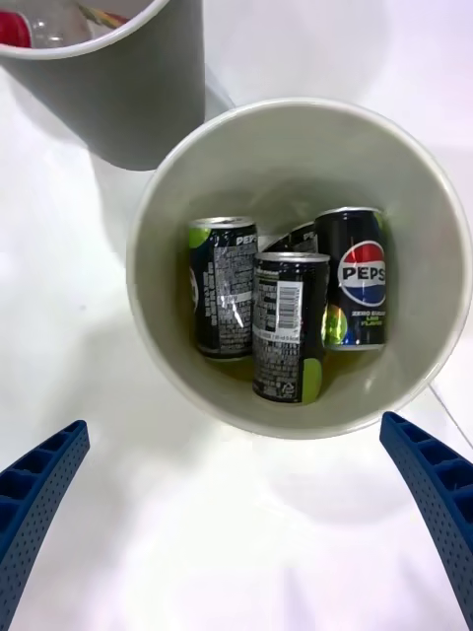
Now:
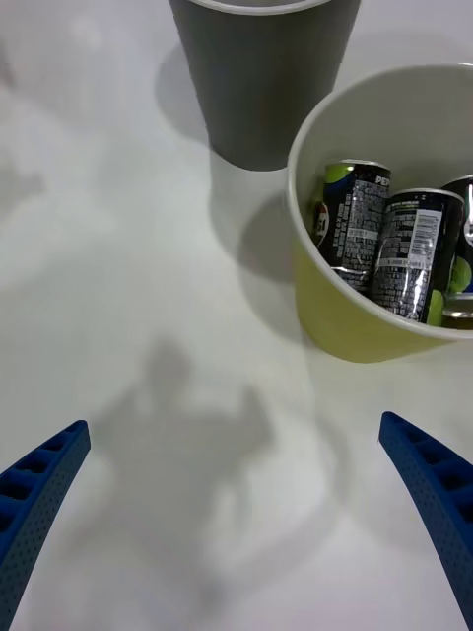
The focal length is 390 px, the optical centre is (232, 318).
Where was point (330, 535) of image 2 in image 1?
[273, 525]
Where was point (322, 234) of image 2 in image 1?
[195, 301]
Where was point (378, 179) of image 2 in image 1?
[239, 240]
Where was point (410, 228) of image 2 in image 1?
[273, 301]
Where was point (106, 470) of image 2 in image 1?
[64, 508]
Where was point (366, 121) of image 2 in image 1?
[220, 163]
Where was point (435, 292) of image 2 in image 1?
[307, 361]
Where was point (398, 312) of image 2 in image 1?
[274, 385]
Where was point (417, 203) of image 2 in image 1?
[277, 274]
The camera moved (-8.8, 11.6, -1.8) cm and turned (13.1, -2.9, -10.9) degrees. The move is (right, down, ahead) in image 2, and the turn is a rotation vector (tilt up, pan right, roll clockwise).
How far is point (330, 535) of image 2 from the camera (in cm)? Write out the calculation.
Same point in image 1: (273, 525)
Lens distortion: small
Without the rotation = (273, 525) rotated by (-13.1, 2.9, 10.9) degrees = (245, 666)
Parallax in y = 666 - 535 = 131 px
Pixels from centre = 666 - 318 = 348 px
Depth = (focal length * move down - pixels from centre * move ahead) / parallax = (390 * 11.6 - 348 * (-1.8)) / 131 = (4524 - (-626.4)) / 131 = 5150.4 / 131 = 39.3 cm
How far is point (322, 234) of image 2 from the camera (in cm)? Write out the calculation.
Same point in image 1: (195, 301)
Lens distortion: small
Without the rotation = (195, 301) rotated by (-13.1, 2.9, 10.9) degrees = (210, 385)
Parallax in y = 385 - 234 = 151 px
Pixels from centre = 385 - 318 = 67 px
Depth = (focal length * move down - pixels from centre * move ahead) / parallax = (390 * 11.6 - 67 * (-1.8)) / 151 = (4524 - (-120.6)) / 151 = 4644.6 / 151 = 30.8 cm
